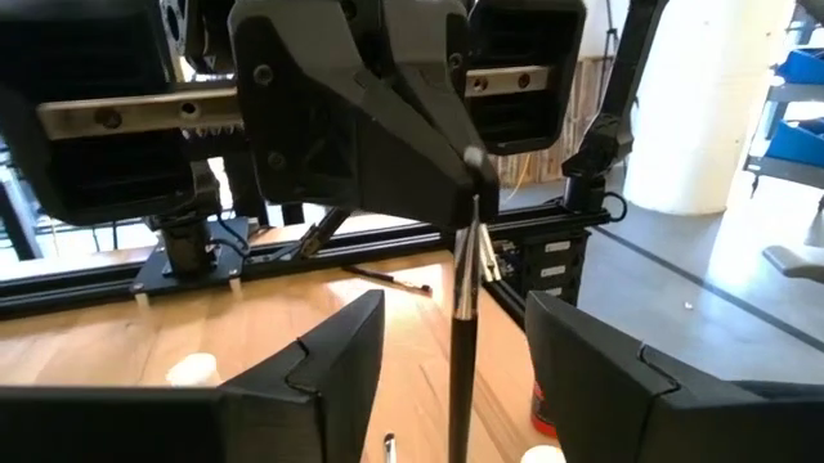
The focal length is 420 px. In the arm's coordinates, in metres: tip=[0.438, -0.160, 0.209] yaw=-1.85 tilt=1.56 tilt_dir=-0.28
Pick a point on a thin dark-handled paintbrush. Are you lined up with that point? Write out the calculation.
Thin dark-handled paintbrush: at (460, 340)
Spot straight below the gripper: (454, 308)
Gap right in the picture ≈ 0.000 m
Gap up in the picture ≈ -0.012 m
Picture right, in the arm's axes = (cos(yaw), sin(yaw)) = (cos(-1.85), sin(-1.85)) = (-0.276, -0.961)
Picture up, in the arm's axes = (-sin(yaw), cos(yaw)) = (0.961, -0.276)
Move = gap right · picture right + gap up · picture up = 0.000 · (-0.276, -0.961) + (-0.012) · (0.961, -0.276) = (-0.012, 0.003) m
New position = tip + move = (0.438, -0.160) + (-0.012, 0.003) = (0.426, -0.157) m
Distance to move = √((-0.012)² + 0.003²) = 0.012 m
Lined up (within 0.02 m)? 0.012 < 0.02, so yes
